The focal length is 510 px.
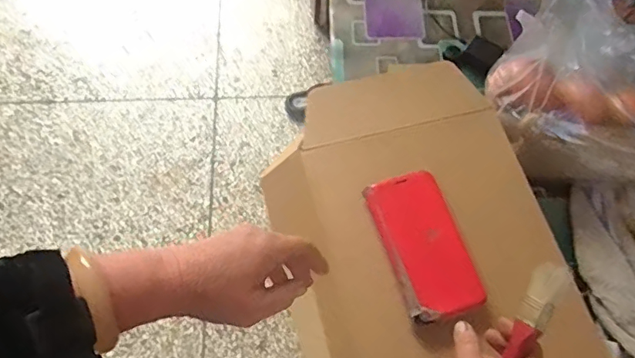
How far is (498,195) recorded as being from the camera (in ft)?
1.949

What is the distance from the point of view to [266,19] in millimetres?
1864

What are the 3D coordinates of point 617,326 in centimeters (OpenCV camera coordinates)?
(36.0, 17.7, 61.0)

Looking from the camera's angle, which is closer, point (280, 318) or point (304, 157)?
point (304, 157)

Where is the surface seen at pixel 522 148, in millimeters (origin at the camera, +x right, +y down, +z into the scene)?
(279, -41, 690)

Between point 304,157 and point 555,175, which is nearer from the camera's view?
point 304,157

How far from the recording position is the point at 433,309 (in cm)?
53.8

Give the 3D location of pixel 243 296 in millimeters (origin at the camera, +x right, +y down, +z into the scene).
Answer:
(-56, 89, 383)

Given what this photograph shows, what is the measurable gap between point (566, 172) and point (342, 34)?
0.410 metres

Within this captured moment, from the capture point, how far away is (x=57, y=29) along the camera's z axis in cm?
194.2

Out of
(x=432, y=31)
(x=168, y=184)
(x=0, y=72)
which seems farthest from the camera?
(x=0, y=72)

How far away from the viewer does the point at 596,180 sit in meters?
0.683

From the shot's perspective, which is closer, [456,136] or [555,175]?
[456,136]

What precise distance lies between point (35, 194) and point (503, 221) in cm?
140.6

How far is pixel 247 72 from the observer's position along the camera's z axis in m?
1.747

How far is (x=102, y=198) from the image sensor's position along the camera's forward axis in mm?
1519

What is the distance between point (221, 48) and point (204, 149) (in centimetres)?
39.4

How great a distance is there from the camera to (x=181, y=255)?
0.379m

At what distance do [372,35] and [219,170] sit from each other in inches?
33.92

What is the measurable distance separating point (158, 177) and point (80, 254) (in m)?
1.259

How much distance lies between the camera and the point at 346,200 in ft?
1.985

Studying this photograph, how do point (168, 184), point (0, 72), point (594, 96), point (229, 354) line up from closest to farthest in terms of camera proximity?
point (594, 96) → point (229, 354) → point (168, 184) → point (0, 72)

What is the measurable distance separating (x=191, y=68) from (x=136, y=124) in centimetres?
26.7
